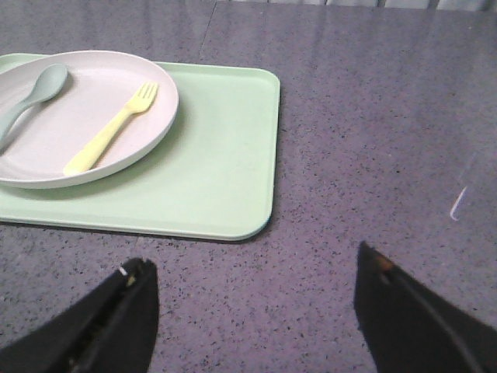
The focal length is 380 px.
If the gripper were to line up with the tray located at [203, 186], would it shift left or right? left
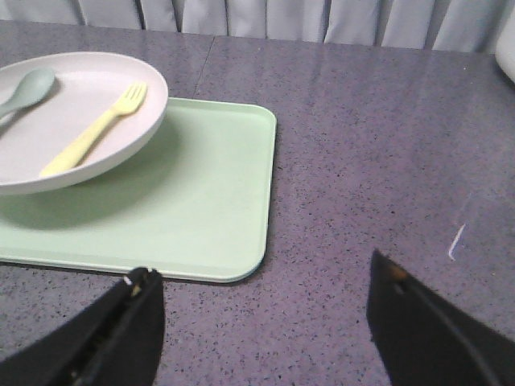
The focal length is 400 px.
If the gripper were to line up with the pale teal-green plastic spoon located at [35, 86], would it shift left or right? left
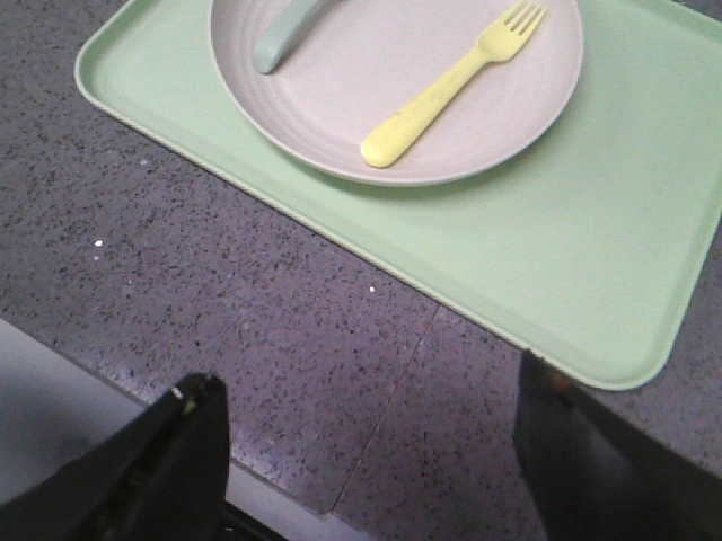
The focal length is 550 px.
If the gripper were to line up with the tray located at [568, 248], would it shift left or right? right
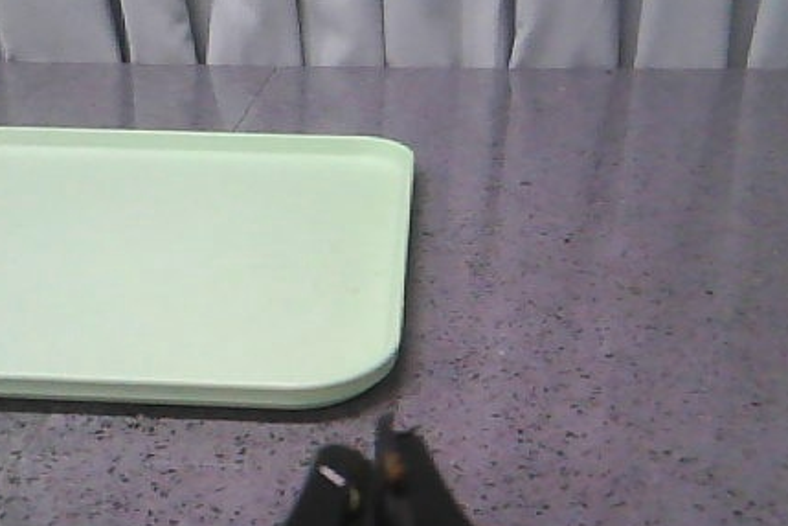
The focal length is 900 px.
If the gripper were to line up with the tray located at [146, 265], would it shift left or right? left
